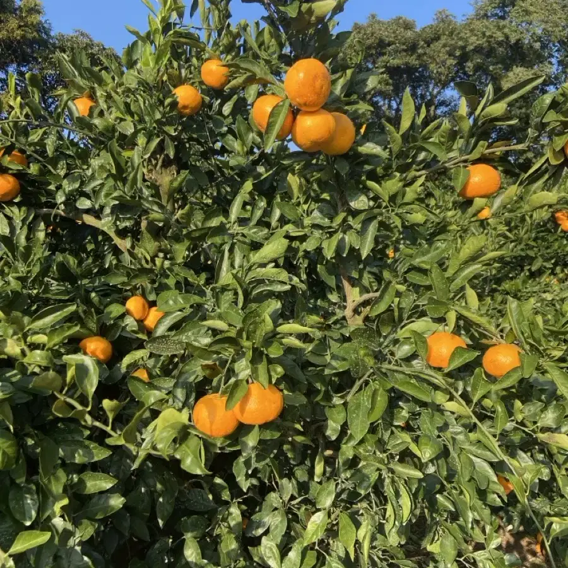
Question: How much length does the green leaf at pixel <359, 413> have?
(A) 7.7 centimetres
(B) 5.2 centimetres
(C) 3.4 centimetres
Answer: A

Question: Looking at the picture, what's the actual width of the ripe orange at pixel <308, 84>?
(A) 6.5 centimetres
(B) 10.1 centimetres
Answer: A

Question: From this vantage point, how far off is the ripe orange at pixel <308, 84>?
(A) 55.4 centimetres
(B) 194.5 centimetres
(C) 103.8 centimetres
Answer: C

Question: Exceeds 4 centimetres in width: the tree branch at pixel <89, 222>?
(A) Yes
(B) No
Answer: B

